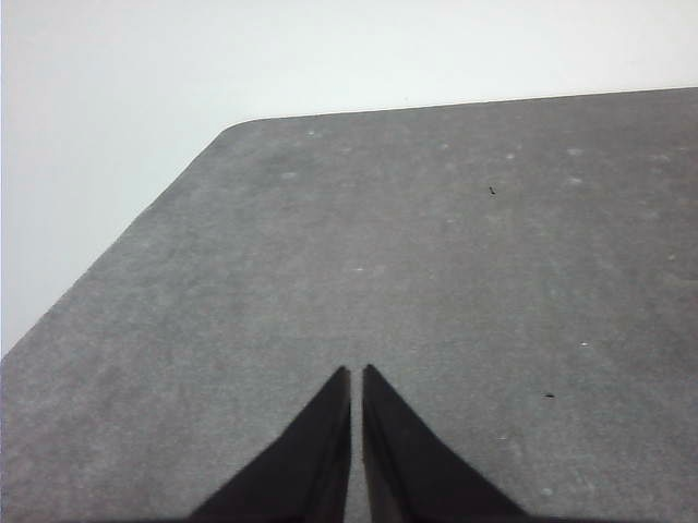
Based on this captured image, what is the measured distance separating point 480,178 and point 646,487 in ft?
1.05

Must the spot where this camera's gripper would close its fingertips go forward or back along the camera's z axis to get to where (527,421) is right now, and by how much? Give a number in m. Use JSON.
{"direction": "forward", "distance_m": 0.123}

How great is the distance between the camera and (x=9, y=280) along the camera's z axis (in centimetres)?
88.0

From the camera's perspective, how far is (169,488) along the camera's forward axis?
0.771ft

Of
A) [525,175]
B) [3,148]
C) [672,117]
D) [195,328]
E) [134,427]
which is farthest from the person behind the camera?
[3,148]

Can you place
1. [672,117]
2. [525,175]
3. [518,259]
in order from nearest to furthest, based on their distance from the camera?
[518,259], [525,175], [672,117]

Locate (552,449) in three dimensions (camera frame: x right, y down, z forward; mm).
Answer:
(91, 87, 231)

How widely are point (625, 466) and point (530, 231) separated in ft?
0.67

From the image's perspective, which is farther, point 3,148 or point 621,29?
point 3,148

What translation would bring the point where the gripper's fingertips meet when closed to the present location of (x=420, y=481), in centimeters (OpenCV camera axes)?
(0.8, 0.3, -4.9)

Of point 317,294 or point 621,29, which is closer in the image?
point 317,294

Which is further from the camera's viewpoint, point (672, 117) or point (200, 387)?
point (672, 117)

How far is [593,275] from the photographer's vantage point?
13.24 inches

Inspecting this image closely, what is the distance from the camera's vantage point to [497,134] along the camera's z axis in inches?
22.51

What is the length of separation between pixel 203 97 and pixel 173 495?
1.976 ft

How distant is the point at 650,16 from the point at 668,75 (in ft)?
0.26

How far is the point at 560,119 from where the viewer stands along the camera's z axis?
1.942 ft

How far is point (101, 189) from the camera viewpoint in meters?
0.80

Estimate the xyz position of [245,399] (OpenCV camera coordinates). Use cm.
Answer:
(-6.2, 7.6, 27.5)

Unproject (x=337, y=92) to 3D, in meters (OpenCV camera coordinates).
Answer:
(-0.027, -0.235, 0.683)

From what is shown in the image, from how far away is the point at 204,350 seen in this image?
0.31 m

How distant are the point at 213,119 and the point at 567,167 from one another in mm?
493

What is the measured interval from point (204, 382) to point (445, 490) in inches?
9.54

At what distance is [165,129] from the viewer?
2.424 ft

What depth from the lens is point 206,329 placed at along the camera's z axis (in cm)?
32.9

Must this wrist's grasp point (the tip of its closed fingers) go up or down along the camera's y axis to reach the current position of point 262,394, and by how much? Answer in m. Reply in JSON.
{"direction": "down", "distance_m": 0.045}

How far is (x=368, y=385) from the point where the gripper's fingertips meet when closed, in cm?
1.3
